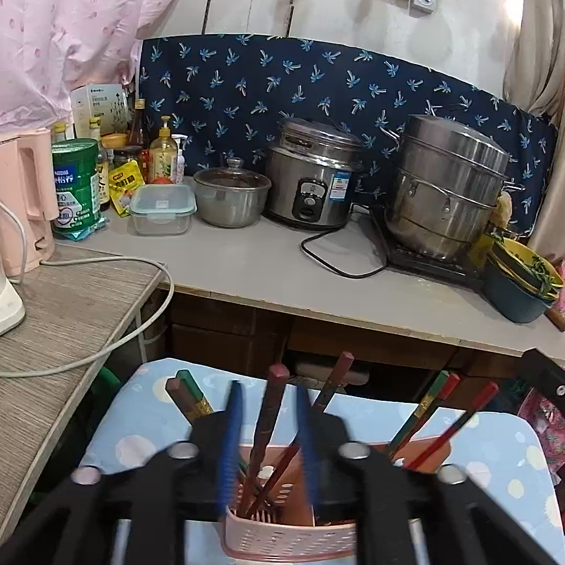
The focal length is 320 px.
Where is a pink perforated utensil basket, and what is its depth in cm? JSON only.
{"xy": [298, 541], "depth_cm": 19.6}
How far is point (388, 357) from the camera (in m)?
0.72
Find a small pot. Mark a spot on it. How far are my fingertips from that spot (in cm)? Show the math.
Where the fingertips would meet: pixel (268, 388), depth ~ 13.1 cm
Small pot: pixel (231, 197), depth ~ 69.8 cm
Forward = object depth - fingertip depth = 69.8 - 13.1 = 56.7 cm
Right of the fingertips ~ -8.4 cm
Down from the fingertips ~ -27.6 cm
Distance = sqrt(forward**2 + right**2 + down**2) = sqrt(56.7**2 + (-8.4)**2 + (-27.6)**2) = 63.6 cm
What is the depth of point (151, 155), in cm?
79.0
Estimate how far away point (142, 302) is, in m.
0.46
